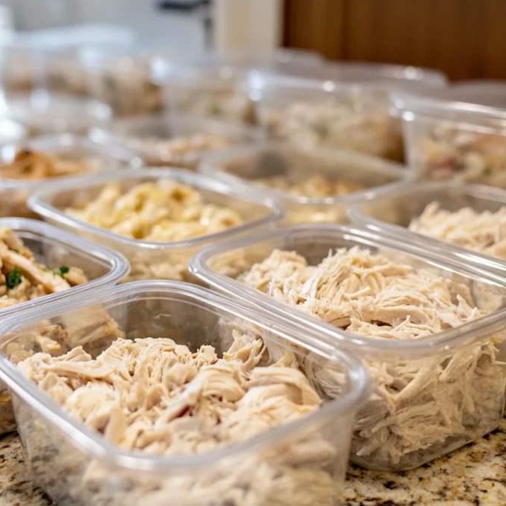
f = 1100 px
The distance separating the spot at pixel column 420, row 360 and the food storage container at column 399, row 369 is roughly 1.0 cm.
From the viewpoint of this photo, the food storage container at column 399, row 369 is 49.5 cm away.
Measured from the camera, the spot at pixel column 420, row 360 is 49.2 cm away.
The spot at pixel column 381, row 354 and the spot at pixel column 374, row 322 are 5.0 cm apart.
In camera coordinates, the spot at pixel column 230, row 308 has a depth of 53.4 cm.
